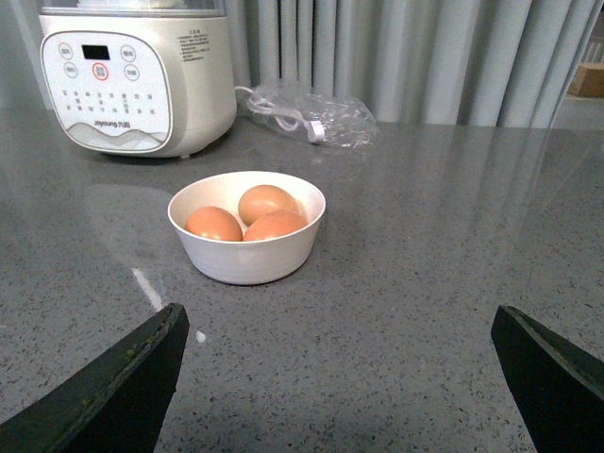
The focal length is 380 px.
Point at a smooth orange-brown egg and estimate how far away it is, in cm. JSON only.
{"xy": [210, 222], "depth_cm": 26.8}
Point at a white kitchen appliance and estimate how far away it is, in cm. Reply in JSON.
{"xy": [139, 70], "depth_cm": 40.3}
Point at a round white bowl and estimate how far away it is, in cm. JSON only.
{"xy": [257, 261], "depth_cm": 25.2}
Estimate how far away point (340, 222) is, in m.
0.361
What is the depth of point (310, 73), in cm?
66.1
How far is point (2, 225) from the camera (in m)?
0.345
